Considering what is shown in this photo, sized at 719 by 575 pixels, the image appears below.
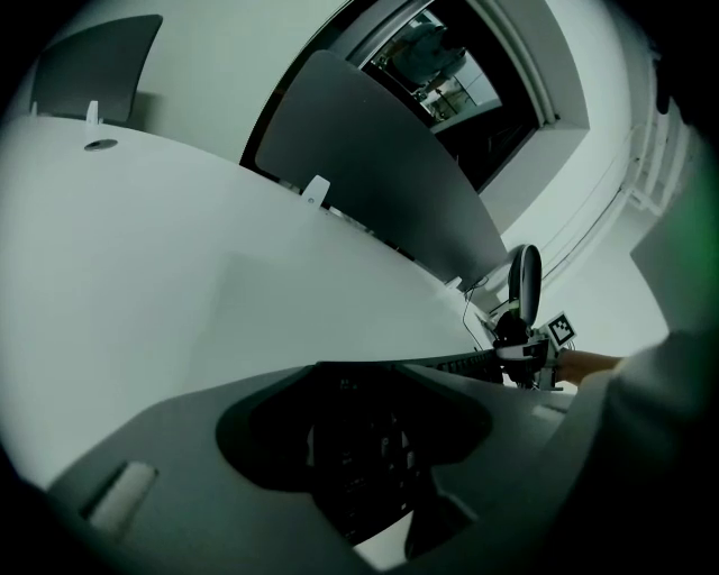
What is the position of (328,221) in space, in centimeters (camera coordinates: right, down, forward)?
(-5.6, -12.4, 32.6)

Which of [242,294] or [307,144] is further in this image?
[307,144]

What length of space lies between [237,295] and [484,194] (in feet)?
3.178

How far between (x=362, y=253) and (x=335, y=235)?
6.1 centimetres

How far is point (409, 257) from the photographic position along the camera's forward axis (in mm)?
512

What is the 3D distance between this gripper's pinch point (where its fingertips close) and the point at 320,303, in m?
0.089

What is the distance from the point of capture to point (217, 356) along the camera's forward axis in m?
0.089

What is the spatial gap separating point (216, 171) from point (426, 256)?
53.9 cm

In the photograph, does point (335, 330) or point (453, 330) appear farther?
point (453, 330)

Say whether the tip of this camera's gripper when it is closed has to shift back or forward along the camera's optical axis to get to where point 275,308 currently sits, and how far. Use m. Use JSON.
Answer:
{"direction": "forward", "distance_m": 0.032}

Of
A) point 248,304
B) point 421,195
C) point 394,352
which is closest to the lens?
point 248,304

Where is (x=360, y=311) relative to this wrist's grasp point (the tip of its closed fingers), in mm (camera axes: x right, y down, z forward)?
(-4, -18, 99)

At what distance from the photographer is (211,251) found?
0.132 meters

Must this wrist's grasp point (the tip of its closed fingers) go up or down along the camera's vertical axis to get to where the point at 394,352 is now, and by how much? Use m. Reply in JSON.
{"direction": "down", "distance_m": 0.031}

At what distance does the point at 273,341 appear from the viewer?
12.2cm

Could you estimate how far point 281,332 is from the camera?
13.1cm

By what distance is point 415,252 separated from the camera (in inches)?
18.40

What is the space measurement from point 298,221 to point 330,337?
0.195 m

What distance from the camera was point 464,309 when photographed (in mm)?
572

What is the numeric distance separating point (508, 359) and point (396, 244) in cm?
37.9

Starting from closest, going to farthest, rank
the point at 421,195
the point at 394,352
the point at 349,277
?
the point at 394,352
the point at 349,277
the point at 421,195

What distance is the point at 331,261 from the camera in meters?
0.244

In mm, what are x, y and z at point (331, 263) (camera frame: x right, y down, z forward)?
(-36, -29, 241)

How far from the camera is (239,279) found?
0.136 metres

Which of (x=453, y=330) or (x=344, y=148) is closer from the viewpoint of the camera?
(x=344, y=148)

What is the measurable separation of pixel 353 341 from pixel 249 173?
0.361 meters

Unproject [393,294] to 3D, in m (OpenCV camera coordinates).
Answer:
(0.065, 0.020, 0.293)
